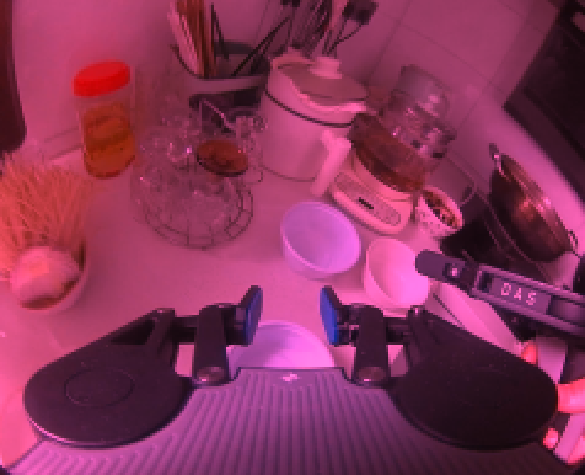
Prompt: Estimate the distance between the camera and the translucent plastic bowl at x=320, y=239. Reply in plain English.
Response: The camera is separated from the translucent plastic bowl at x=320, y=239 by 16.3 inches.

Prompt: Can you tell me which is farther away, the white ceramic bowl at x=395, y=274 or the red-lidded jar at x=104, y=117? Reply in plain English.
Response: Given the white ceramic bowl at x=395, y=274 and the red-lidded jar at x=104, y=117, the farther one from the lens is the white ceramic bowl.

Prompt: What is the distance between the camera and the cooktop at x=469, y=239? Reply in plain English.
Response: Relative to the camera, the cooktop at x=469, y=239 sits at a depth of 23.0 inches.

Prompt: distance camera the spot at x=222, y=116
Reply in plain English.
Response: The z-distance from the camera to the spot at x=222, y=116 is 13.2 inches.

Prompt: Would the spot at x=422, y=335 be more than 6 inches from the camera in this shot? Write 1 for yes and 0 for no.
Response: 0

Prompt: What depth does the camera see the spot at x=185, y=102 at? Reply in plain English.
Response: The distance between the lens and the spot at x=185, y=102 is 13.0 inches.

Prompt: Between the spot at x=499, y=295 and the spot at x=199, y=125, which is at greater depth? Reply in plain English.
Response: When the spot at x=499, y=295 and the spot at x=199, y=125 are compared by camera distance, the farther is the spot at x=199, y=125.

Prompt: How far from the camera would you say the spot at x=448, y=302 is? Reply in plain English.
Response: The depth of the spot at x=448, y=302 is 19.3 inches.

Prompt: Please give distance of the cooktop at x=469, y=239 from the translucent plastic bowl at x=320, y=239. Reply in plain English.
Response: The translucent plastic bowl at x=320, y=239 lies at a distance from the cooktop at x=469, y=239 of about 17.2 inches.

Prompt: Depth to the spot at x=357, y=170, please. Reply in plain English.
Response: The estimated depth of the spot at x=357, y=170 from the camera is 20.5 inches.

